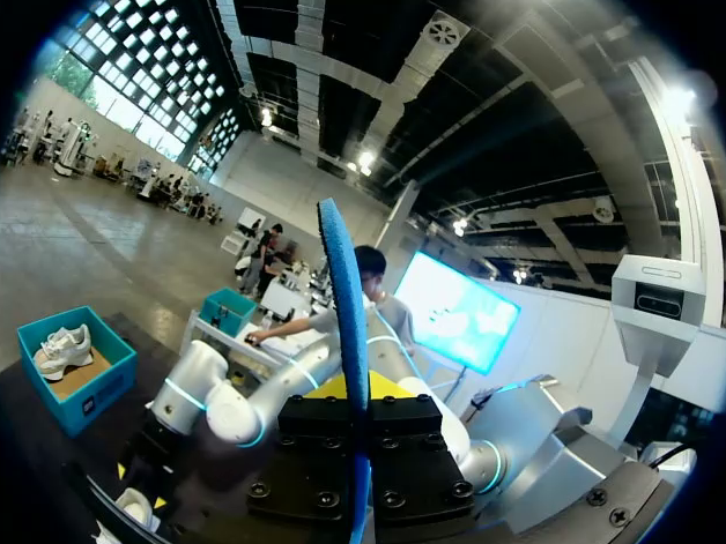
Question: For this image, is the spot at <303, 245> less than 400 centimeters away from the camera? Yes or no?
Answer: No

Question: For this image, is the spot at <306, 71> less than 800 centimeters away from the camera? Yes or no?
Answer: Yes

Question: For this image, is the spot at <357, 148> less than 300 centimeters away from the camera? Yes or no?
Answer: No

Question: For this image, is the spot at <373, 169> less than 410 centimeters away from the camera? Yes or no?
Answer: No

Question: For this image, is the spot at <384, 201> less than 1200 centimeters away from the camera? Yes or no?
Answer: Yes

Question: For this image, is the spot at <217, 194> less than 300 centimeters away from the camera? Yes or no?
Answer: No

